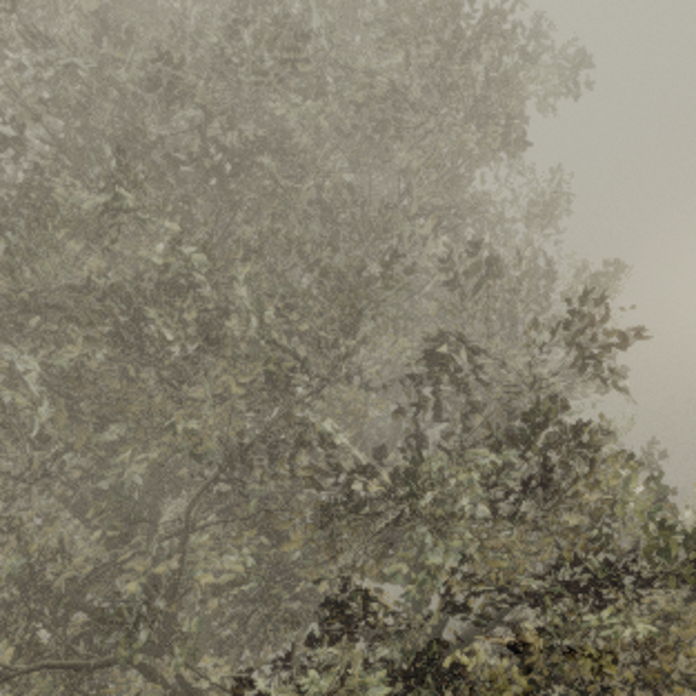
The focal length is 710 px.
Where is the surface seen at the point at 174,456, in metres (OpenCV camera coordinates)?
(-2.29, 1.55, 10.25)

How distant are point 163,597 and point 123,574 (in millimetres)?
1248

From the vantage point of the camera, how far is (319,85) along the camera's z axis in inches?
352

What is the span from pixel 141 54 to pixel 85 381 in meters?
4.30

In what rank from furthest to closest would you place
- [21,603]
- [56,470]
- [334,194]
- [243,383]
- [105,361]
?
1. [334,194]
2. [56,470]
3. [21,603]
4. [243,383]
5. [105,361]

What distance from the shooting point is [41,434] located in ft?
23.6

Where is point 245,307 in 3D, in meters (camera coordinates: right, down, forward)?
(-0.93, -0.34, 7.36)

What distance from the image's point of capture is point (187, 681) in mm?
8542

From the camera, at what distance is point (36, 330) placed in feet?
26.9

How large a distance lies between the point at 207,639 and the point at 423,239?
20.3 feet

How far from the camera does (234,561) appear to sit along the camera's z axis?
8.47 metres

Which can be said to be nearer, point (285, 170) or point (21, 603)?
point (21, 603)

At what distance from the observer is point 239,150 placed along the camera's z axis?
28.1 feet

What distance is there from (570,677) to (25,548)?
19.0ft

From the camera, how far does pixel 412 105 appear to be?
9090 millimetres

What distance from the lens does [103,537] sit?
8528 millimetres

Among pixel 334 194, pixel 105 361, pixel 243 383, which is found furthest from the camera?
pixel 334 194

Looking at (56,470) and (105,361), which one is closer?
(105,361)

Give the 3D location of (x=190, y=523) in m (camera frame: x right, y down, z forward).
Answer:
(-1.80, 2.11, 8.70)

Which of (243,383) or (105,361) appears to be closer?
(105,361)

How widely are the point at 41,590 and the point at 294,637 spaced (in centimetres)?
434

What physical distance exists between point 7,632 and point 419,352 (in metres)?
5.19

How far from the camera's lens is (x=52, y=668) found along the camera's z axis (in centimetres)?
730
